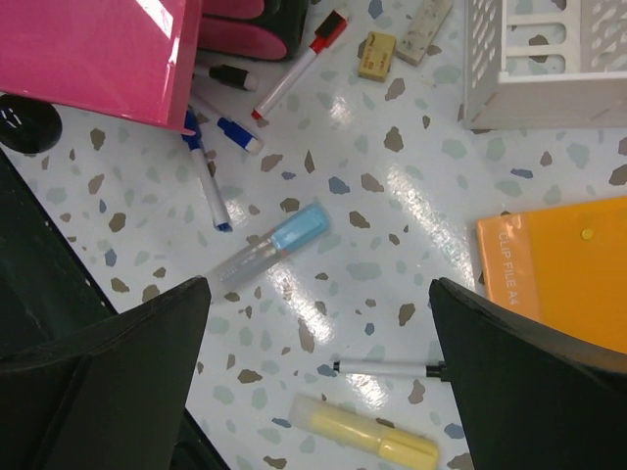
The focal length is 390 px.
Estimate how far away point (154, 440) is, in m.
0.102
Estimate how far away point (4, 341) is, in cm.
34.6
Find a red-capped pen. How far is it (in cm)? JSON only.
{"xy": [336, 22], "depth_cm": 30.1}
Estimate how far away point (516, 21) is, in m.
0.290
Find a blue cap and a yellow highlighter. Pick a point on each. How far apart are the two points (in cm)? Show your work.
Blue cap: pixel (292, 234), depth ≈ 29.8 cm
Yellow highlighter: pixel (397, 446), depth ≈ 28.9 cm
Offset in the image plane ≈ 17.8 cm
Depth offset = 29.8 - 28.9 = 0.9 cm
Distance = sqrt(offset in the image plane^2 + depth offset^2) = sqrt(17.8^2 + 0.9^2) = 17.8 cm
